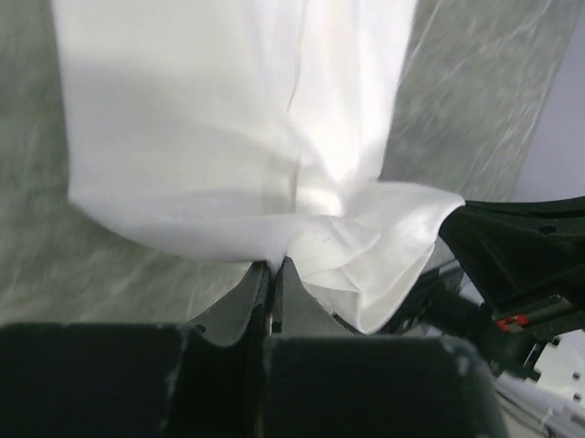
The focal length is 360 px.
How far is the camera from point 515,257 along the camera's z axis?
0.22 m

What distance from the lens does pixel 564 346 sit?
15.78 inches

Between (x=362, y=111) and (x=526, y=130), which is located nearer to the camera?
(x=362, y=111)

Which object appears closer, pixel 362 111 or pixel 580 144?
pixel 362 111

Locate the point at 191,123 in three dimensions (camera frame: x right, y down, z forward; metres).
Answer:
(-0.054, -0.053, 0.192)

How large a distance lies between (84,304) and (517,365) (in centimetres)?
44.5

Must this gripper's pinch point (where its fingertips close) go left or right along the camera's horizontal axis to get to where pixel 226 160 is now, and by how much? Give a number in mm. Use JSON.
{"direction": "left", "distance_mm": 33}

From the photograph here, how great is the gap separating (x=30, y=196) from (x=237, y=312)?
0.13 m

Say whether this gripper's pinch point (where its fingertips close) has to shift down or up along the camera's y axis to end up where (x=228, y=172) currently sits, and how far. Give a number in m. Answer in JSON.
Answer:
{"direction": "up", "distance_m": 0.047}

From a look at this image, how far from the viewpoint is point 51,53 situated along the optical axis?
14.4 centimetres

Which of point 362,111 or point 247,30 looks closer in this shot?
point 247,30

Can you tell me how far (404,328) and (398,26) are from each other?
382 mm

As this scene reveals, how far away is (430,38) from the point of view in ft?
1.03

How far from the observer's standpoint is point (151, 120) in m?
0.18

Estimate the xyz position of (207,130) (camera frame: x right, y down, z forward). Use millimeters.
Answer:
(-47, -51, 199)

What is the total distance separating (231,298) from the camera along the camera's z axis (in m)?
0.10

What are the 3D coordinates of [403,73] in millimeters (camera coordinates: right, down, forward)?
(96, -127, 304)

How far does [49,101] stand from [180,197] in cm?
7.5

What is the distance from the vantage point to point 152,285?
0.706 ft

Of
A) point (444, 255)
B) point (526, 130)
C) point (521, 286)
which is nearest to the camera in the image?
point (521, 286)

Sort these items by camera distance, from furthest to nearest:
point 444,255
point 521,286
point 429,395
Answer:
point 444,255 > point 521,286 > point 429,395

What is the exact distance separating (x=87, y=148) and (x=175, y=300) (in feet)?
0.36

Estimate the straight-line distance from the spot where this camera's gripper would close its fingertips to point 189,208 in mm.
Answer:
81

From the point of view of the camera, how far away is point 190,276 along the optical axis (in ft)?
0.76

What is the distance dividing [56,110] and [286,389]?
0.17m

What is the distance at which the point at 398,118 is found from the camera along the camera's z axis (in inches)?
12.71

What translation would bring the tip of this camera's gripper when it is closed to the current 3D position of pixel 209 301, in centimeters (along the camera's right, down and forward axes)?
(-5.1, 3.9, 10.2)
